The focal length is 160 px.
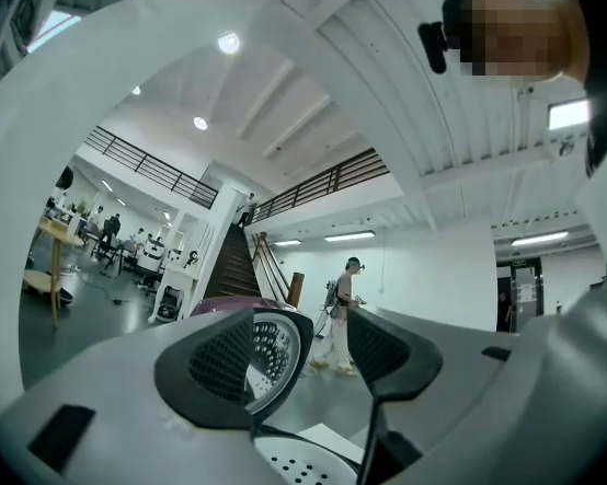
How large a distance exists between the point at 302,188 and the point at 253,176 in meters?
3.494

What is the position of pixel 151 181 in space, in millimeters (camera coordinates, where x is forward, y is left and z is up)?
(3991, 4966, 1907)

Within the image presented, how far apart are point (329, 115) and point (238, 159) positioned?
158.98 inches

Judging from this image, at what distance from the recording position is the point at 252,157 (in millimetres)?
6509

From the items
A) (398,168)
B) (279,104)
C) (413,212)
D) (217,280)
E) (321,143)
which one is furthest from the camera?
(321,143)

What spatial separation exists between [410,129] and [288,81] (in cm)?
465.8

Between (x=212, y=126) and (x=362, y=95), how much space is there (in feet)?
22.829

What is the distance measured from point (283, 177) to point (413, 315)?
7.344 metres

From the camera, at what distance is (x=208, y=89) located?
365.9 centimetres

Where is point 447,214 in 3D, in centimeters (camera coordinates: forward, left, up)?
(222.5, -241.7, 43.1)

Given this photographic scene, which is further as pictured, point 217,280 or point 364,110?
point 217,280

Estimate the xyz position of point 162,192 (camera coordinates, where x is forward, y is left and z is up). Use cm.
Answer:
(426.2, 463.7, 157.6)

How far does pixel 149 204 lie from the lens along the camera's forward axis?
4599mm

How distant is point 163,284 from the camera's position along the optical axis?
1692 mm

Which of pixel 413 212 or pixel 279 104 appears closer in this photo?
pixel 413 212

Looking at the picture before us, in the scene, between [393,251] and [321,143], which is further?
[321,143]

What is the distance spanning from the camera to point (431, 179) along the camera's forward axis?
1.631m

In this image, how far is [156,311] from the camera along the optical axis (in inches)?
63.59

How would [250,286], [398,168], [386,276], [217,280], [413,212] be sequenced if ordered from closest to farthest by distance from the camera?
[398,168] < [217,280] < [413,212] < [386,276] < [250,286]

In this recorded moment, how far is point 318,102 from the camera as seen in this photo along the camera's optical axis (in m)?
4.186

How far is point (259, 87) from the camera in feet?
12.458

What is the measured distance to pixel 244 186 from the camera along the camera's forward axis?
275.17 inches

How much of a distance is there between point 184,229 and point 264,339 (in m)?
6.662
